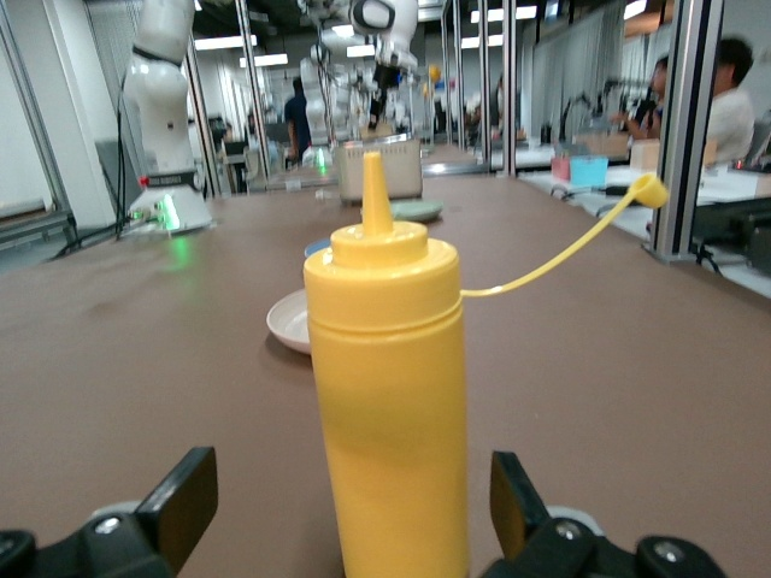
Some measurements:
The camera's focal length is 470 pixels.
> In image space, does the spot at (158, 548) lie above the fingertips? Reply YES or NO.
NO.
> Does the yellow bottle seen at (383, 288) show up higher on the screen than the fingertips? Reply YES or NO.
YES.
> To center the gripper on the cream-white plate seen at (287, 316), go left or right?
Left.
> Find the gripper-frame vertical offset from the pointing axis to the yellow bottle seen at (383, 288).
Up: 6.1 centimeters.
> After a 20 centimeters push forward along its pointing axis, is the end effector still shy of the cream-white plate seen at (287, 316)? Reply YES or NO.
YES.
